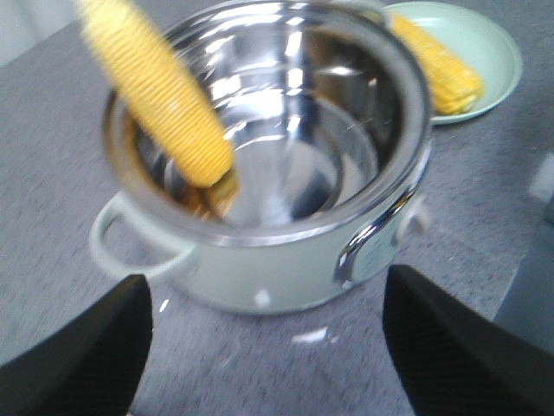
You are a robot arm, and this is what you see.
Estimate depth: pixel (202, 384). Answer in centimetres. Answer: 31.8 cm
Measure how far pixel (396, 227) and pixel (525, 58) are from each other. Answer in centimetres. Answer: 33.6 cm
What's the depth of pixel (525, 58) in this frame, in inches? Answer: 18.9 in
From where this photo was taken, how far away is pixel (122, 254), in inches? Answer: 15.1 in
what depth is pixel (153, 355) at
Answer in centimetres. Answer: 33.3 cm
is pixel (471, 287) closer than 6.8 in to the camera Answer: No
